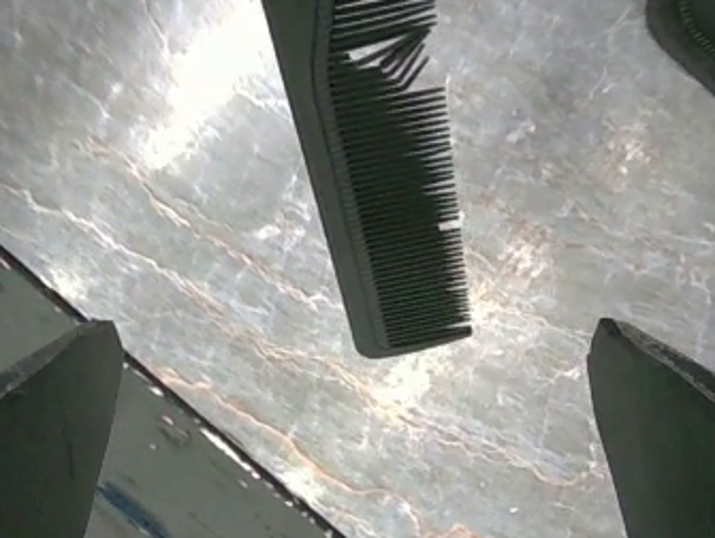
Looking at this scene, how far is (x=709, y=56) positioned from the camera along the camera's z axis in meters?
0.246

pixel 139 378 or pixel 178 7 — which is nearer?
pixel 178 7

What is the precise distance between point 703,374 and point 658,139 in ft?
0.606

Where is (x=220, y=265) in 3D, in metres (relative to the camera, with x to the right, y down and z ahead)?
(-0.054, -0.002, 0.331)

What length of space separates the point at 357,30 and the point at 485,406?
0.730ft

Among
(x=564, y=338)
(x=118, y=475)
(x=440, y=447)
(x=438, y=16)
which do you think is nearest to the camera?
(x=438, y=16)

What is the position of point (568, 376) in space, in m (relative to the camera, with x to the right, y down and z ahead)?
(0.080, 0.041, 0.318)

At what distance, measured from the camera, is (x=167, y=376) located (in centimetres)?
35.5

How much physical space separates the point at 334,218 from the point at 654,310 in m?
0.184

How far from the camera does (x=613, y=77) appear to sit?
0.276m

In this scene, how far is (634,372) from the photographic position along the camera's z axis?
0.126 metres

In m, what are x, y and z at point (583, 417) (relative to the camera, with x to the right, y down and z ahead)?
(0.087, 0.057, 0.323)

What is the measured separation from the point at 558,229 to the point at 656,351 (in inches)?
7.10

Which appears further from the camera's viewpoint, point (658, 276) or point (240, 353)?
point (240, 353)

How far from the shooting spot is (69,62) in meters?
0.313

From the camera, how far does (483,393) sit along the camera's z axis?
328mm

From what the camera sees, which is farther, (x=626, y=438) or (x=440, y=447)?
(x=440, y=447)

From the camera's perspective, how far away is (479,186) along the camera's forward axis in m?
0.299

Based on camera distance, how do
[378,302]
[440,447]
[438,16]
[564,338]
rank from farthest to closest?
[440,447], [564,338], [438,16], [378,302]

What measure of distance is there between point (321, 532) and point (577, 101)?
0.211 m

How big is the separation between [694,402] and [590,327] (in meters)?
0.210

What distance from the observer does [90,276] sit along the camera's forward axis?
0.344 meters

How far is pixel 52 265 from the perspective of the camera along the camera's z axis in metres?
0.347
